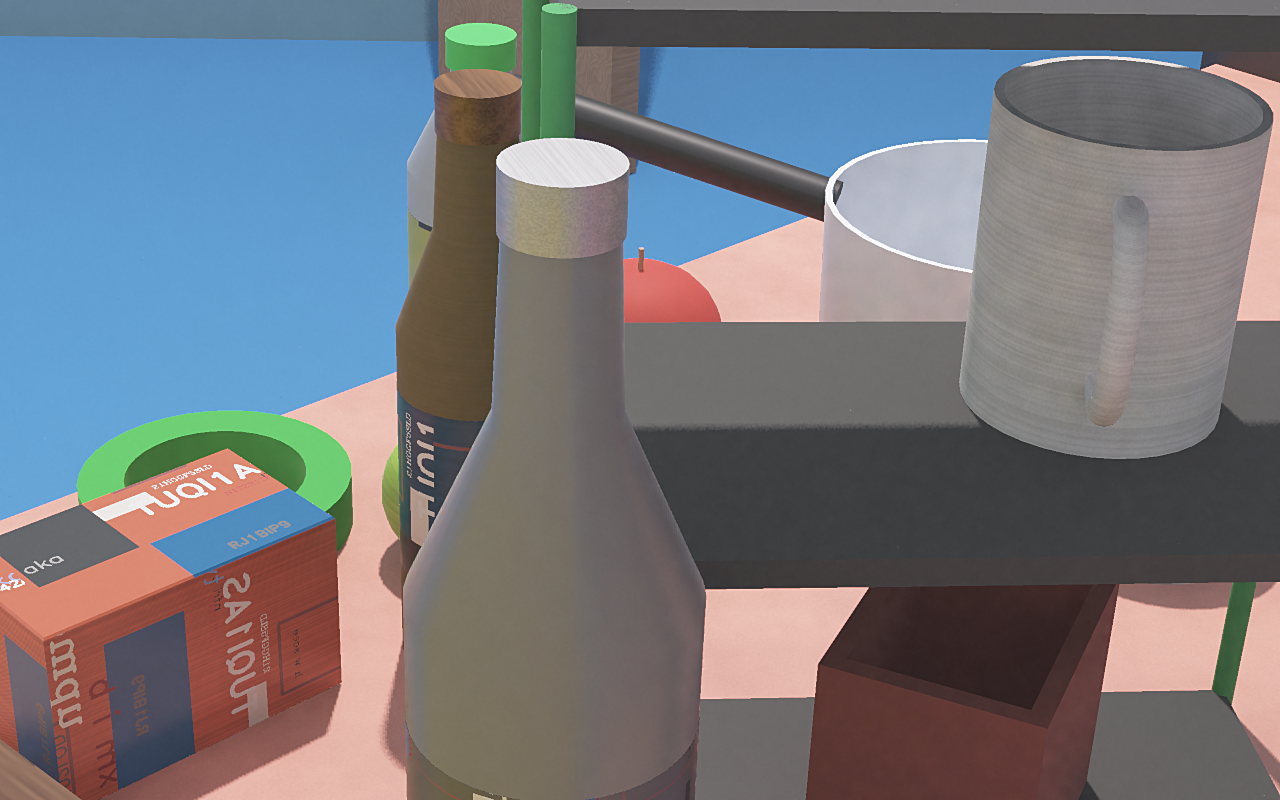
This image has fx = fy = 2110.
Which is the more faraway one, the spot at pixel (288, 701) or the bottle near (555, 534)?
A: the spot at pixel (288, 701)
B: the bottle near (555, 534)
A

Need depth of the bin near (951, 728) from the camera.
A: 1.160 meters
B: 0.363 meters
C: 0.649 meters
C

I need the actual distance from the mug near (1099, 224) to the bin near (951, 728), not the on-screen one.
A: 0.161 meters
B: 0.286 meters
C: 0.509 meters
A

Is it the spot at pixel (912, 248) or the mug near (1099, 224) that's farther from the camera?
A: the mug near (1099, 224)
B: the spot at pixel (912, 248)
B

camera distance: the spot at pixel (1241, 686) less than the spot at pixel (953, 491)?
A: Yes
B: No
B

